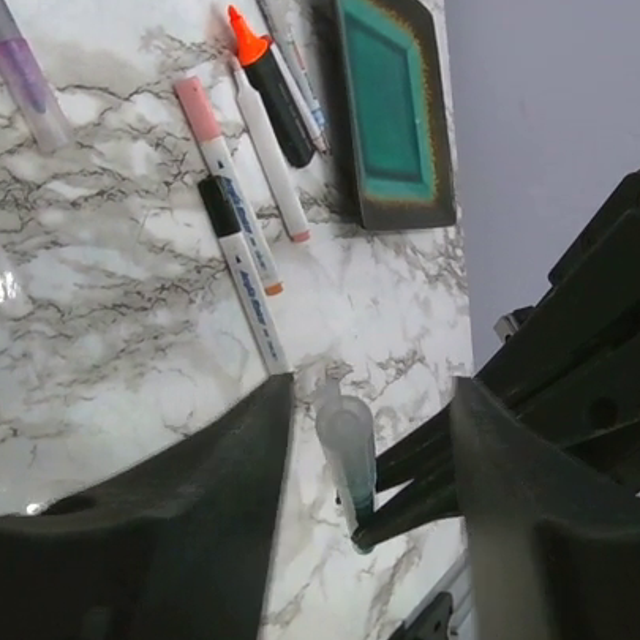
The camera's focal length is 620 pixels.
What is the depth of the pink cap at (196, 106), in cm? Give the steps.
Physical span ≈ 3.0 cm
Edge pixels: (185, 80), (210, 139)
Span in the image = √((210 − 185)² + (139 − 80)²) = 64 px
Distance = focal length × physical span / span in the image = 620 × 3.0 / 64 = 29.1 cm
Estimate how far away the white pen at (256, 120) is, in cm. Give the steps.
Physical span ≈ 11.3 cm
Edge pixels: (231, 55), (304, 241)
Span in the image = √((304 − 231)² + (241 − 55)²) = 200 px
Distance = focal length × physical span / span in the image = 620 × 11.3 / 200 = 35.0 cm
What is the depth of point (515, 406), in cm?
17.9
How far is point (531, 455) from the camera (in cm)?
9.4
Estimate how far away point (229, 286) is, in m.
0.331
